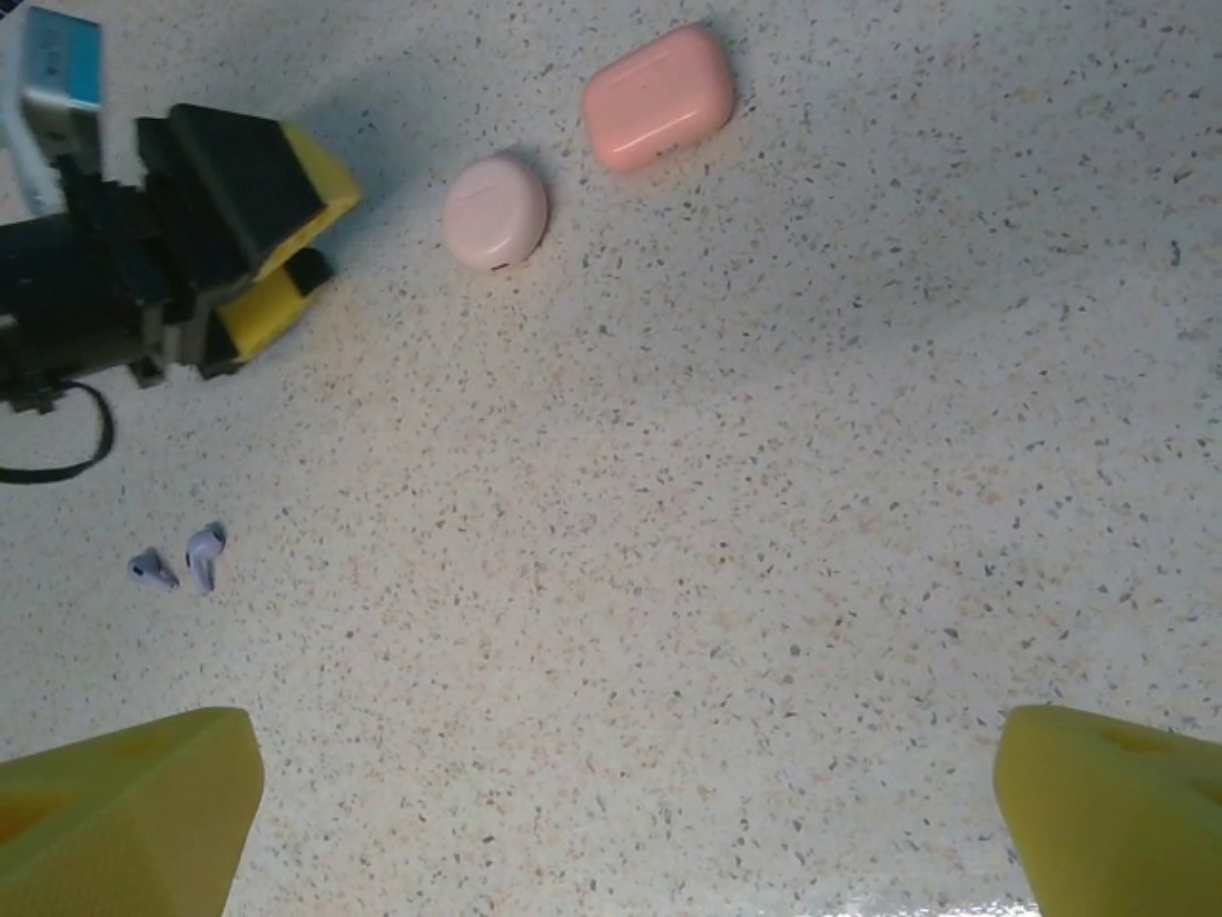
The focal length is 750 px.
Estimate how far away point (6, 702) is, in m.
0.458
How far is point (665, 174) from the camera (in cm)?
30.1
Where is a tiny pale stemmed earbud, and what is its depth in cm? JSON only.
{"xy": [205, 545], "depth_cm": 38.1}
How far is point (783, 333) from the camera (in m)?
0.272
